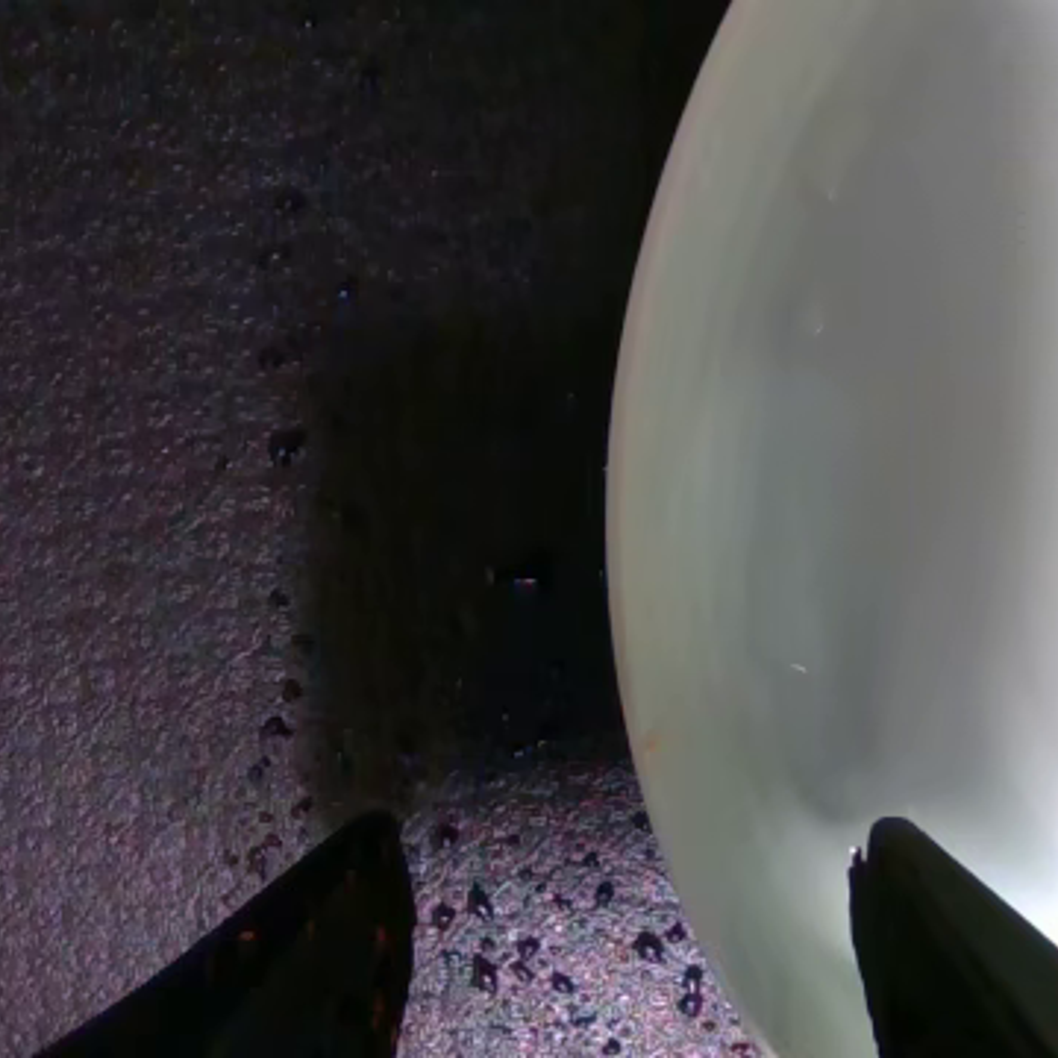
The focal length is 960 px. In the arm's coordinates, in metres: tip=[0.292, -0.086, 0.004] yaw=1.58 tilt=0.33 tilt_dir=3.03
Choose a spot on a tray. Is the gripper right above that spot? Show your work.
Tray: at (42, 442)
Spot straight below the gripper: (620, 819)
Offset right in the picture ≈ -0.061 m
Offset up in the picture ≈ 0.043 m
Picture right, in the arm's axes = (cos(yaw), sin(yaw)) = (cos(1.58), sin(1.58)) = (-0.009, 1.000)
Picture up, in the arm's axes = (-sin(yaw), cos(yaw)) = (-1.000, -0.009)
Move = offset right × picture right + offset up × picture up = -0.061 × (-0.009, 1.000) + 0.043 × (-1.000, -0.009) = (-0.042, -0.061) m
New position = tip + move = (0.292, -0.086) + (-0.042, -0.061) = (0.250, -0.147) m
Distance to move = √((-0.042)² + (-0.061)²) = 0.074 m
Lined up (within 0.02 m)? 0.074 ≥ 0.02, so no
